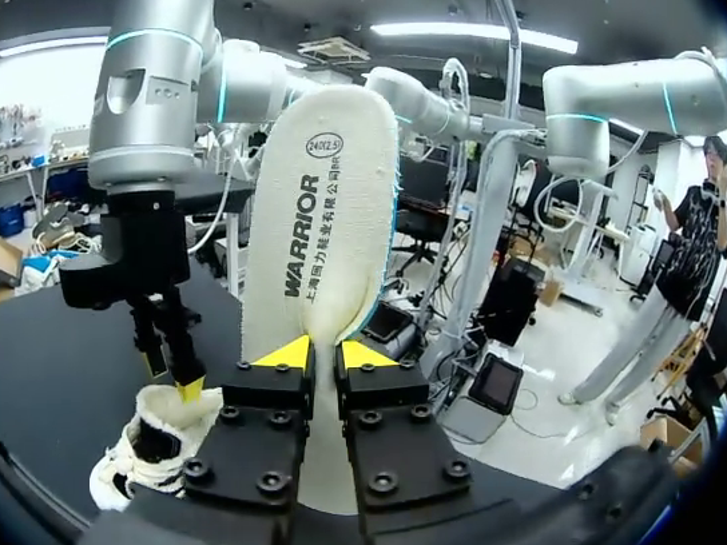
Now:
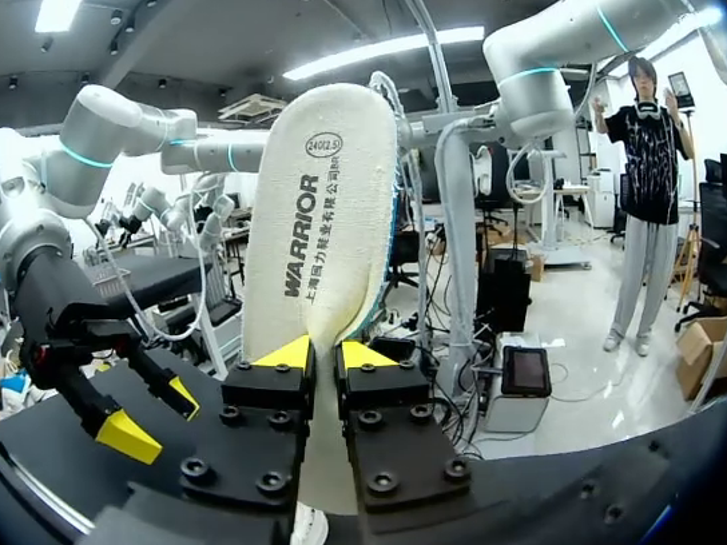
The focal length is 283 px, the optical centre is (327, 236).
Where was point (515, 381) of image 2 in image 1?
[483, 388]
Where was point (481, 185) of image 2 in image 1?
[518, 195]
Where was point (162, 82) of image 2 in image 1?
[248, 5]
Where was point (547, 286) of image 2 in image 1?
[554, 314]
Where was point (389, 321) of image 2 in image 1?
[398, 290]
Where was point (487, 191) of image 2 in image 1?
[521, 203]
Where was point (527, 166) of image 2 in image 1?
[575, 192]
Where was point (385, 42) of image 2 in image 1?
[479, 24]
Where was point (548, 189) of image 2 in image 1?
[591, 222]
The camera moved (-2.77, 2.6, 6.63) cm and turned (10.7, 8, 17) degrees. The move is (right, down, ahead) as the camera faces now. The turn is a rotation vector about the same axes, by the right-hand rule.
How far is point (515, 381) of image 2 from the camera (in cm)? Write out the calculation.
Match in image 1: (483, 388)
Lens distortion: too large to triangulate
Depth ~ 72.3 cm
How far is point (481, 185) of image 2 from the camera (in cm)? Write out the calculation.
Match in image 1: (518, 195)
Lens distortion: too large to triangulate
Depth ~ 83.6 cm
